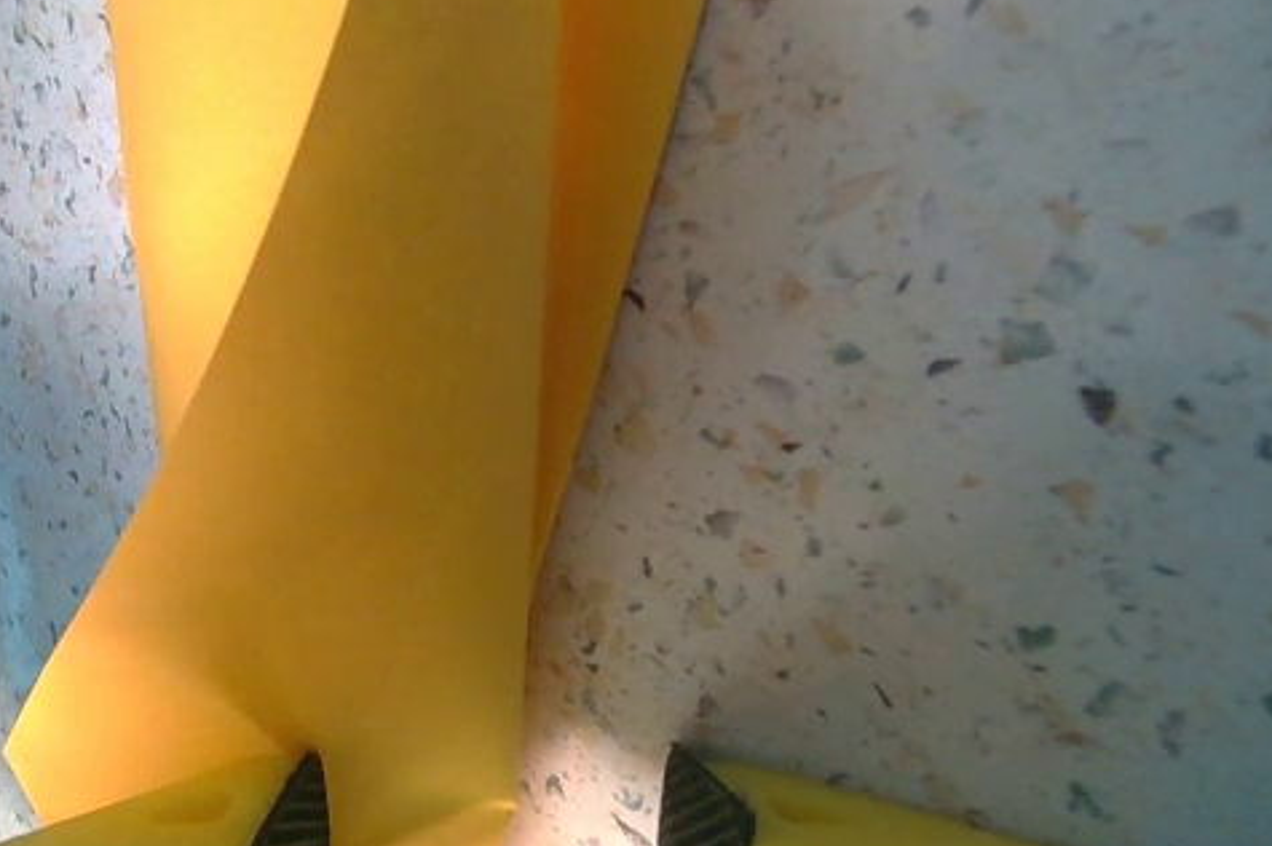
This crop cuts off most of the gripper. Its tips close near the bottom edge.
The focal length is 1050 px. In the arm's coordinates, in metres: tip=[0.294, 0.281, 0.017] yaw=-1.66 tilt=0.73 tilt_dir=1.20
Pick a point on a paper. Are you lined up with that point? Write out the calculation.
Paper: at (408, 20)
Spot straight below the gripper: (573, 754)
Gap right in the picture ~ -0.006 m
Gap up in the picture ~ 0.067 m
Picture right, in the arm's axes = (cos(yaw), sin(yaw)) = (cos(-1.66), sin(-1.66)) = (-0.089, -0.996)
Picture up, in the arm's axes = (-sin(yaw), cos(yaw)) = (0.996, -0.089)
Move = gap right * picture right + gap up * picture up = -0.006 * (-0.089, -0.996) + 0.067 * (0.996, -0.089) = (0.067, 0.000) m
Goal = tip + move = (0.294, 0.281) + (0.067, 0.000) = (0.361, 0.281) m
Distance to move = sqrt(0.067**2 + 0.000**2) = 0.067 m
Lined up (within 0.02 m)? 0.067 >= 0.02, so no
